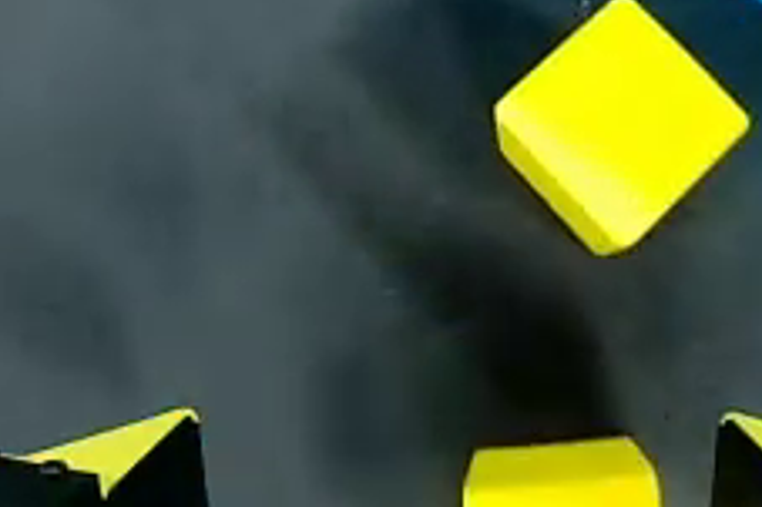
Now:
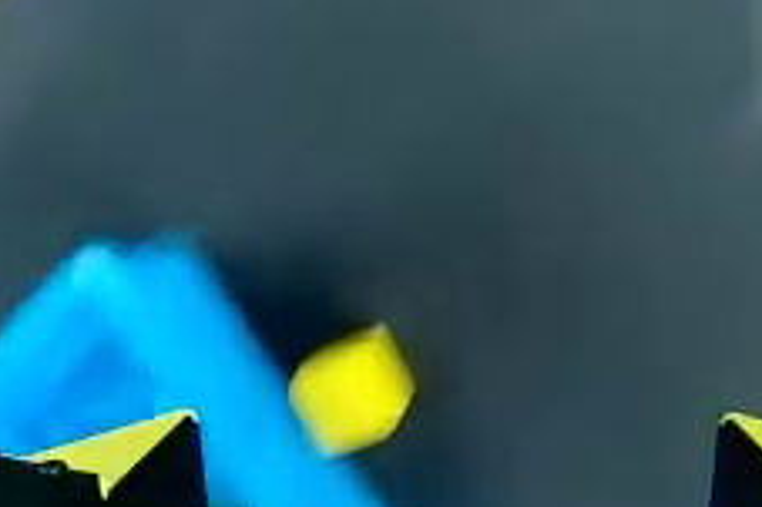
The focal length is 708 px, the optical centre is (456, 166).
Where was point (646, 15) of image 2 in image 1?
out of view
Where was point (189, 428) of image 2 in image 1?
on the gripper
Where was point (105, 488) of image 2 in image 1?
on the gripper
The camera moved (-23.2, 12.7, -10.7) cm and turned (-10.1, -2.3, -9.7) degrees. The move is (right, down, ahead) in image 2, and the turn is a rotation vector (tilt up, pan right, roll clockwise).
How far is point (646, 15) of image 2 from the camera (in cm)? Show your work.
Match in image 1: out of view, so can't triangulate
Depth by eye ≈ 26.1 cm
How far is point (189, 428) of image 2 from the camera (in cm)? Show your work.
Match in image 1: it moves with the camera, so can't triangulate
Depth by eye ≈ 10.3 cm
